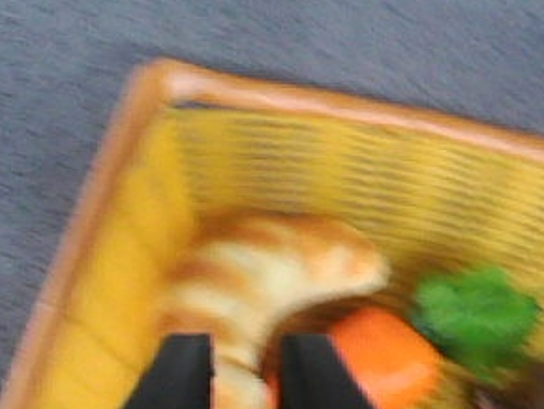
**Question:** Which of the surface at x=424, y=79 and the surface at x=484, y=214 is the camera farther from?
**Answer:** The surface at x=424, y=79.

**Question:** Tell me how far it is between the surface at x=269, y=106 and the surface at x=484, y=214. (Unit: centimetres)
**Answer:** About 10.5 cm.

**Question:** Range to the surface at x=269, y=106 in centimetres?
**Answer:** About 37.5 cm.

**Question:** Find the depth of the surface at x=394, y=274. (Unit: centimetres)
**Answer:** About 40.2 cm.

